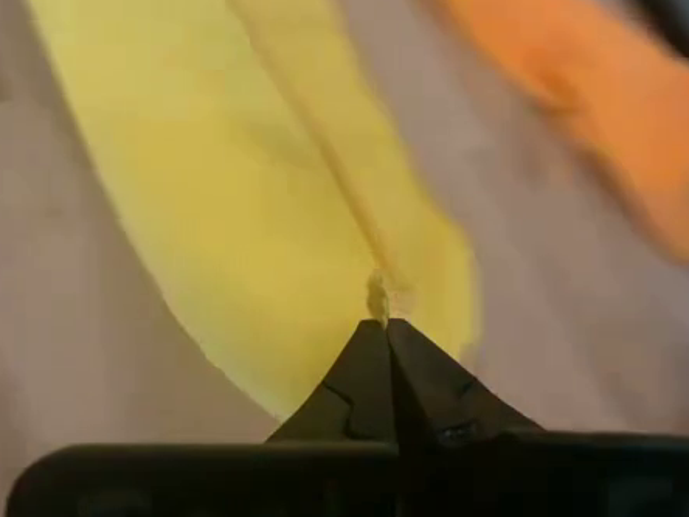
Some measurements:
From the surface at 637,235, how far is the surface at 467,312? about 162 millimetres
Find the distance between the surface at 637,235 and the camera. about 369 millimetres
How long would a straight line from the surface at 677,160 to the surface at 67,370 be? about 396 millimetres
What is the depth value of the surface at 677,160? about 352 millimetres
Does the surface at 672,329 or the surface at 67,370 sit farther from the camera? the surface at 672,329
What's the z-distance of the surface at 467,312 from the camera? about 301 millimetres
